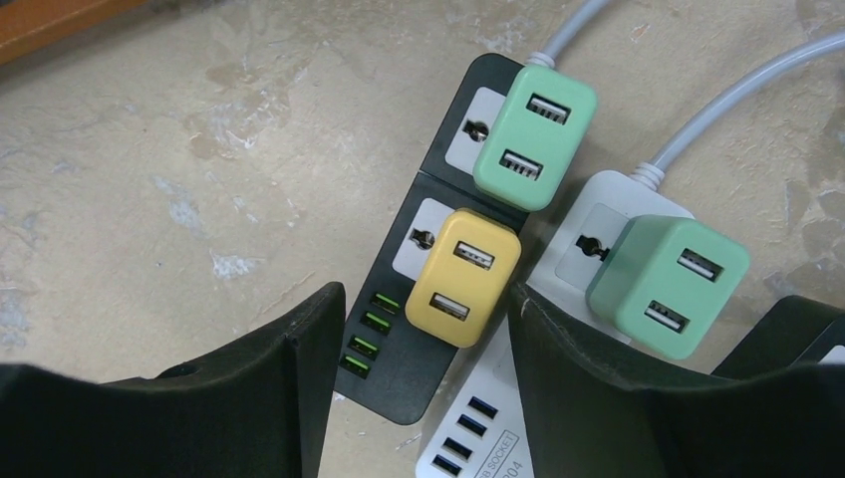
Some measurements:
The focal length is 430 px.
(1) If crop_x is updated from the yellow square plastic USB plug at (476, 249)'s center x to the green plug at (673, 269)'s center x, does the crop move toward the right or left?
Solution: right
(2) Suppose the black power strip at (395, 362) is to be moved into the green plug at (673, 269)'s column of the photo. Is the needed shift toward the left?
Solution: no
(3) A caption banner slides in from one edge of the photo. From which edge, top or bottom, must it come to cover the black power strip at (395, 362) before the green plug at (673, 269)?
Solution: bottom
